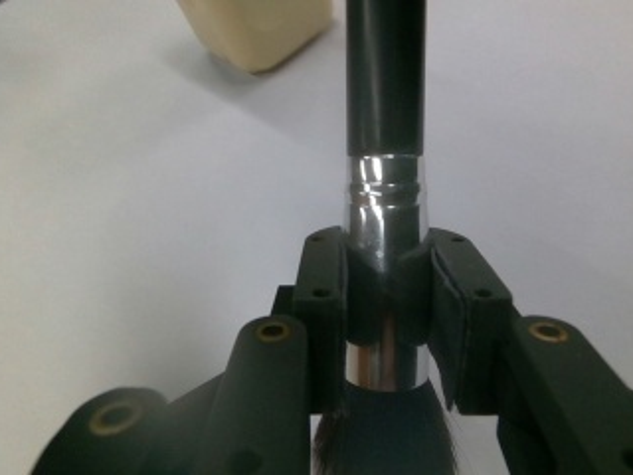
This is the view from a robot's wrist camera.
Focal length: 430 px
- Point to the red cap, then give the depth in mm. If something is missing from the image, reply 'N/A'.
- N/A
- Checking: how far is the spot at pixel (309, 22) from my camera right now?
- 275mm
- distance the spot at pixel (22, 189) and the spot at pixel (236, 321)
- 194mm
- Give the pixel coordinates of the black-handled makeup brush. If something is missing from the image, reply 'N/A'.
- (384, 149)
